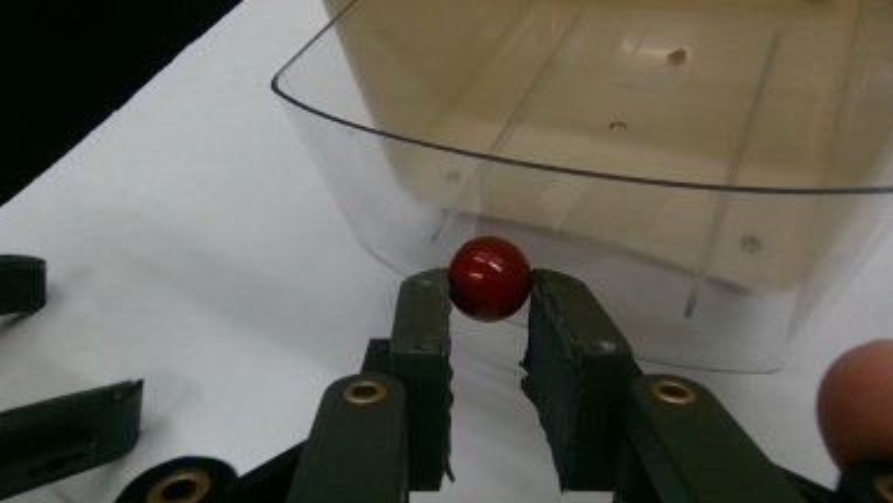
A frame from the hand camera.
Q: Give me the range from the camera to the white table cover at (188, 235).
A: I'd estimate 22 cm.
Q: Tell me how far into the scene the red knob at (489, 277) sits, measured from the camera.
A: Looks like 10 cm.
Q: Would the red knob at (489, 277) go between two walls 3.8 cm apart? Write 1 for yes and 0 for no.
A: 1
